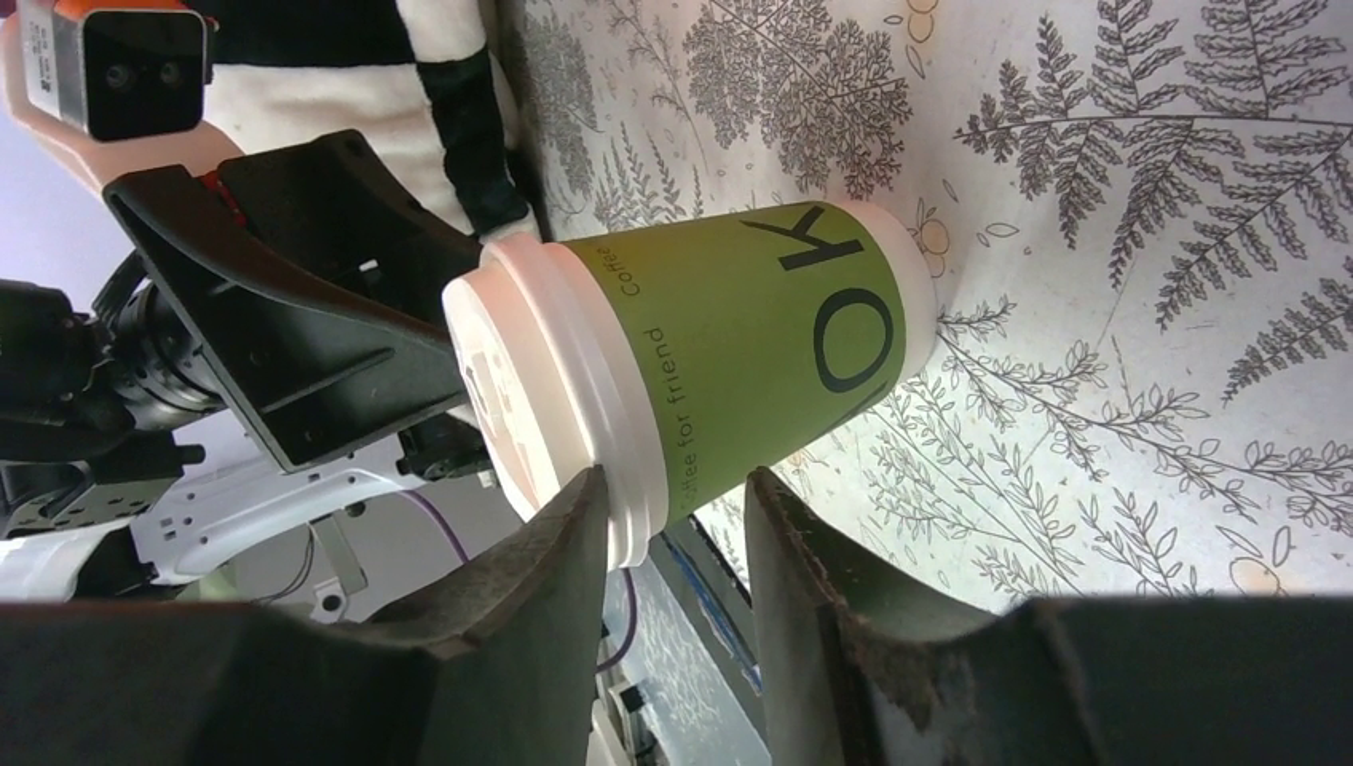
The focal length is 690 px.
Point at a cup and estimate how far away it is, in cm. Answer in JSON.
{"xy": [674, 347], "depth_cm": 16.2}
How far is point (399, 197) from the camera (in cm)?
27.4
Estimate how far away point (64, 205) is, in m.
0.592
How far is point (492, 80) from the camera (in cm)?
43.2
